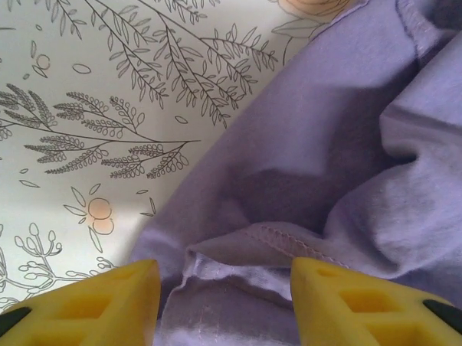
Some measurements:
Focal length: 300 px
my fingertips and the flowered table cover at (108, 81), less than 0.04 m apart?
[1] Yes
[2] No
2

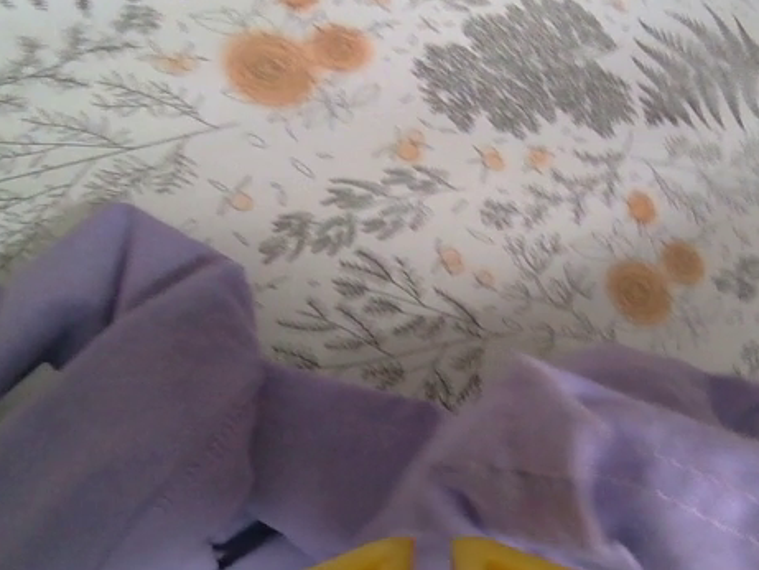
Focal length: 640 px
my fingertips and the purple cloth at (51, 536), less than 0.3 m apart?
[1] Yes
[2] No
1

